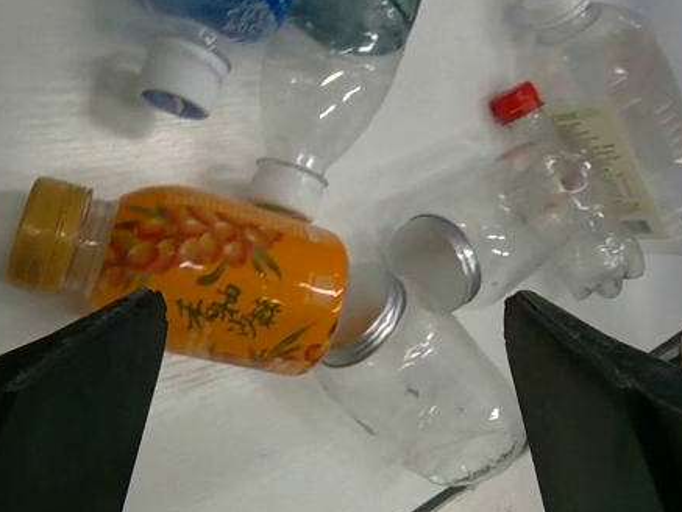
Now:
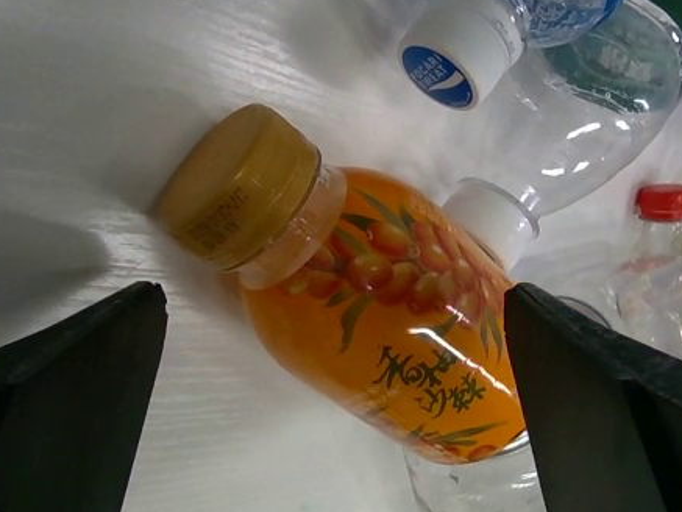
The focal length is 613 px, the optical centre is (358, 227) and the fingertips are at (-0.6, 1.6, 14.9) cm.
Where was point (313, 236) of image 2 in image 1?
[98, 247]
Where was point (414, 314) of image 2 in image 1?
[188, 271]
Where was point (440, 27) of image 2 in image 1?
[151, 71]
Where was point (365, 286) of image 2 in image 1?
[142, 265]
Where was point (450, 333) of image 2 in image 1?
[224, 274]
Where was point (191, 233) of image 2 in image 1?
[17, 277]
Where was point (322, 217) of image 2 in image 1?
[101, 233]
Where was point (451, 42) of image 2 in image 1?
[160, 79]
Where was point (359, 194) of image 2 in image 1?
[126, 208]
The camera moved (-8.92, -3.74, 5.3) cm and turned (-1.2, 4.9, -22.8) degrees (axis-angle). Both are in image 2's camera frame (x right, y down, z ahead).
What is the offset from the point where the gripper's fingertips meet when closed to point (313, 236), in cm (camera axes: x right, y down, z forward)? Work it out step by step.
In image 1: (98, 247)
Lens distortion: small
With the camera's turn undone = (98, 247) rotated by (1.2, -4.9, 22.8) degrees = (50, 118)
Shift in x = 50 - 313 = -263 px
Pixels from centre = 50 - 358 = -308 px
Depth = (focal length * move right - pixels from centre * move ahead) / shift = (613 * (-8.92) - (-308) * 5.3) / (-263) = (-5467.96 - (-1632.4)) / (-263) = -3835.56 / (-263) = 14.6 cm
Right of the camera = (x - centre x) * depth / focal length = (313 - 358) * 14.6 / 613 = -1.1 cm
Down from the camera = (y - centre y) * depth / focal length = (236 - 227) * 14.6 / 613 = 0.2 cm
From the fingertips = (right, down, depth) - fingertips = (-1.1, 0.2, 14.6) - (-0.6, 1.6, 14.9) = (-0.5, -1.4, -0.3) cm
Between the fingers? maybe
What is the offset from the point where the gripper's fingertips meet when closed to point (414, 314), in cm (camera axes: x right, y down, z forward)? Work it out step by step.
In image 1: (188, 271)
Lens distortion: small
With the camera's turn undone = (188, 271) rotated by (1.2, -4.9, 22.8) degrees = (130, 178)
Shift in x = 130 - 414 = -284 px
Pixels from centre = 130 - 358 = -228 px
Depth = (focal length * move right - pixels from centre * move ahead) / shift = (613 * (-8.92) - (-228) * 5.3) / (-284) = (-5467.96 - (-1208.4)) / (-284) = -4259.56 / (-284) = 15.0 cm
Right of the camera = (x - centre x) * depth / focal length = (414 - 358) * 15.0 / 613 = 1.4 cm
Down from the camera = (y - centre y) * depth / focal length = (314 - 227) * 15.0 / 613 = 2.1 cm
From the fingertips = (right, down, depth) - fingertips = (1.4, 2.1, 15.0) - (-0.6, 1.6, 14.9) = (2.0, 0.5, 0.1) cm
Between the fingers? yes
